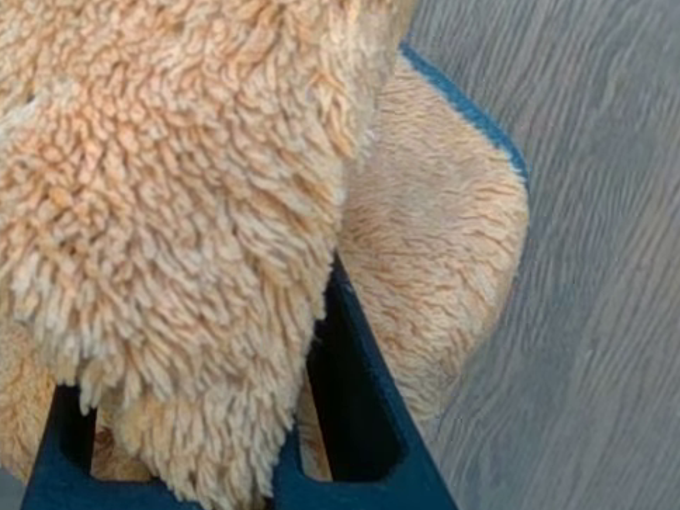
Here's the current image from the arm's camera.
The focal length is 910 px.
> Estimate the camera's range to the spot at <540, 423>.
The spot at <540, 423> sits about 542mm away.
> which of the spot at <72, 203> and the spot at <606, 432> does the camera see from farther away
The spot at <606, 432>, I'd say.
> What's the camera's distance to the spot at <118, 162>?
The camera is 83mm from the spot at <118, 162>.
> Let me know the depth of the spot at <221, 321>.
Looks like 85mm.
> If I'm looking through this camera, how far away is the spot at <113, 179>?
83mm or so.
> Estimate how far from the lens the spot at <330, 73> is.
That's 90mm.
